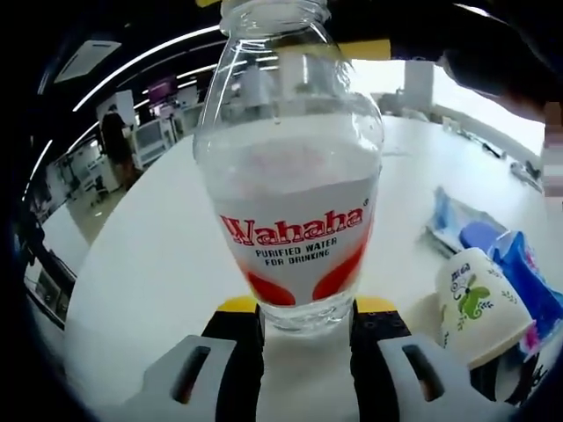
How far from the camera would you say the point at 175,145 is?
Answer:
61.5 centimetres
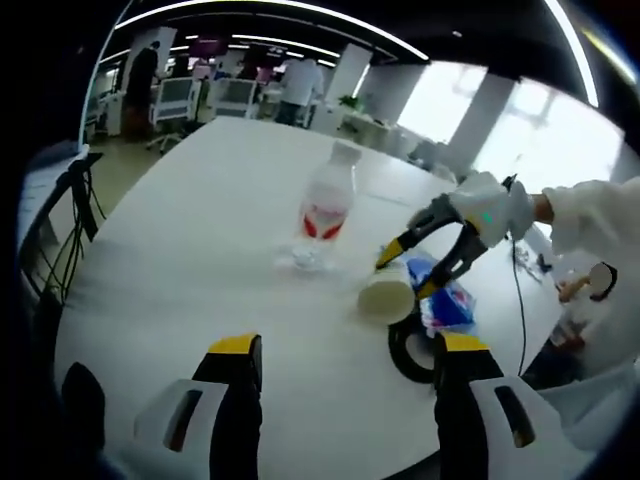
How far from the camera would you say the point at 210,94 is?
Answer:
164.0 centimetres
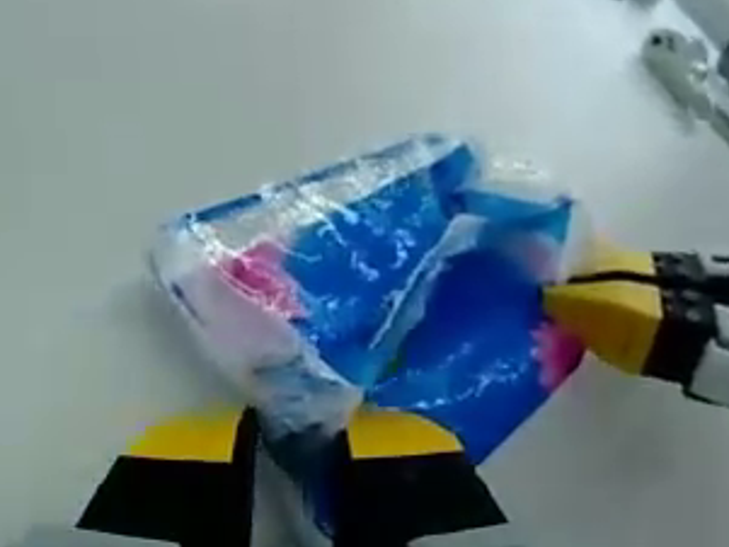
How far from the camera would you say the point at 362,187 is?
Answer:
15.2 centimetres
